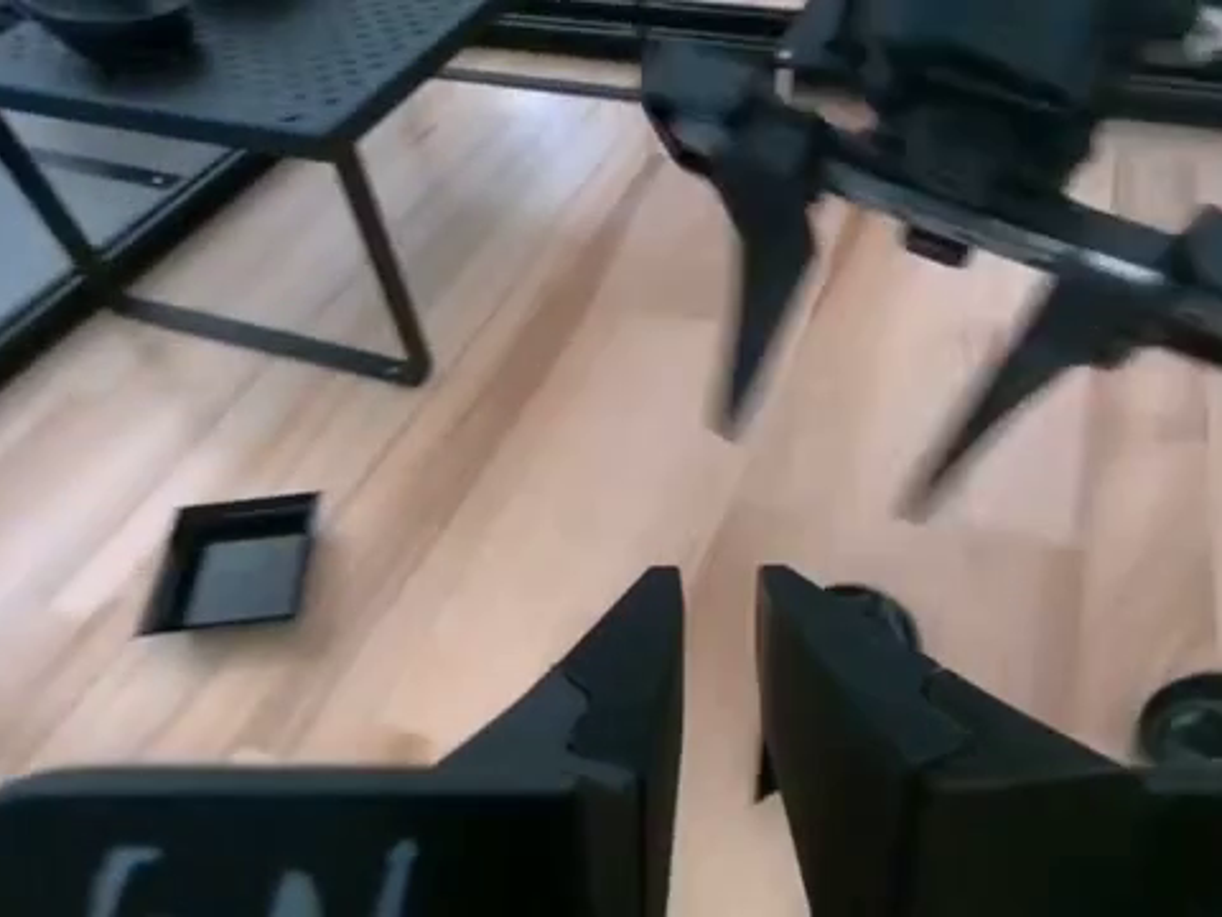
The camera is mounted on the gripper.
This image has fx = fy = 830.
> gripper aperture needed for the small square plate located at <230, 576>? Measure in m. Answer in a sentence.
The physical width of the small square plate located at <230, 576> comes out to 0.059 meters.
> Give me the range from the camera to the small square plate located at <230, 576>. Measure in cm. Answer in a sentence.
The camera sees the small square plate located at <230, 576> at a depth of 34.0 centimeters.
